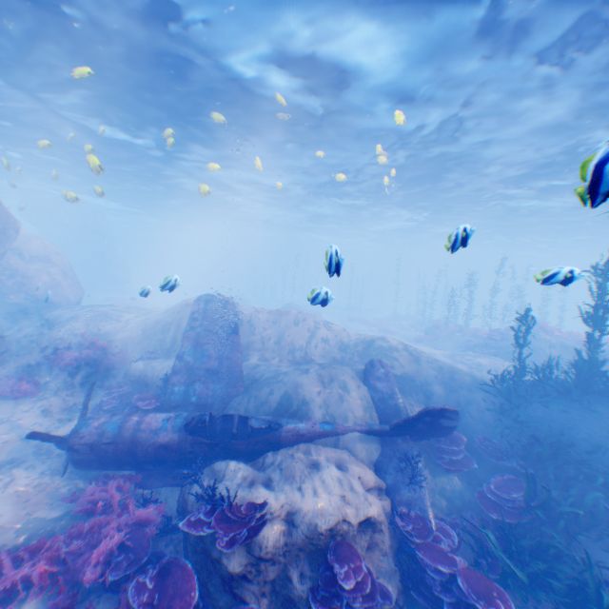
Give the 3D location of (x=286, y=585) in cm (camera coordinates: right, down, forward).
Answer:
(-32, 511, 553)

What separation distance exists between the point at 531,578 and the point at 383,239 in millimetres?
52468

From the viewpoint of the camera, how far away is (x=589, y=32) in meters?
8.64

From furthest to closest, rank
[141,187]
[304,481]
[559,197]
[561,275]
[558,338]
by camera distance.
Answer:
[141,187], [559,197], [558,338], [304,481], [561,275]

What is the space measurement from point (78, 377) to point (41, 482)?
6.29 meters

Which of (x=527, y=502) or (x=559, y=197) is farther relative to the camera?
(x=559, y=197)

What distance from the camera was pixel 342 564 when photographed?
17.7ft

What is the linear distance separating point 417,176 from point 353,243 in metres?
43.9

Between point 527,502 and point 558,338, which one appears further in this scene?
point 558,338

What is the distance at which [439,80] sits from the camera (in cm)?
1120

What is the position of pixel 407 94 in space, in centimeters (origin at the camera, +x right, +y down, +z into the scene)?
(414, -842, 1222)

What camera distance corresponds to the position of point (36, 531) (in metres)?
6.59

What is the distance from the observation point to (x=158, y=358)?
44.4ft

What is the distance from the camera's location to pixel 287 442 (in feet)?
27.4

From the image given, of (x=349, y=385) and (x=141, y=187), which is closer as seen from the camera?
(x=349, y=385)

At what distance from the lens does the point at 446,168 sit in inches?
770

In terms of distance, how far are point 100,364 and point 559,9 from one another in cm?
1974

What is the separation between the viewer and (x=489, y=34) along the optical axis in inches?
355

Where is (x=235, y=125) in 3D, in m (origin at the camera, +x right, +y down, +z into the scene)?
(-3.66, -9.51, 16.14)

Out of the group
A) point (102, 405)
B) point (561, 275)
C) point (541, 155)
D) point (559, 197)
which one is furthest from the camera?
point (559, 197)

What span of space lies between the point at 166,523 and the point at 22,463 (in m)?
4.84

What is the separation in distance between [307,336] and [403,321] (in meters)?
30.9

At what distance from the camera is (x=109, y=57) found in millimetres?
11578
